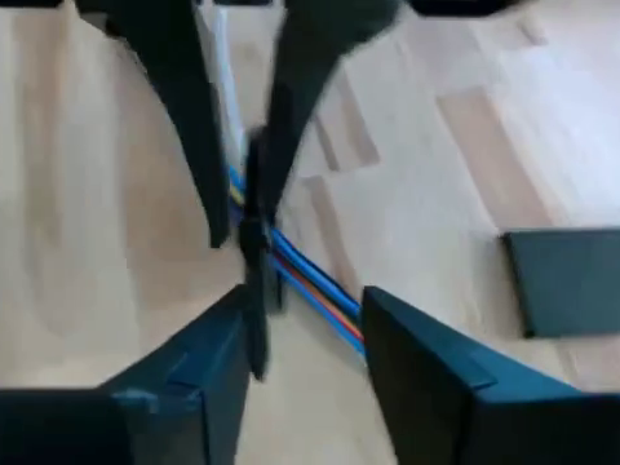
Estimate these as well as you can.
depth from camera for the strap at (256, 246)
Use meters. The depth is 0.131 m.
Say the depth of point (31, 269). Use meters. Point (31, 269) sits about 0.177 m away.
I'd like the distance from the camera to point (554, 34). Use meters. It's roughly 0.274 m from the lens.
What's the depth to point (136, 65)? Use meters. I'd estimate 0.225 m.
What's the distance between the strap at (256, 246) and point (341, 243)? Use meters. About 0.079 m, straight-line.
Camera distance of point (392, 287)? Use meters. Somewhere near 0.199 m.
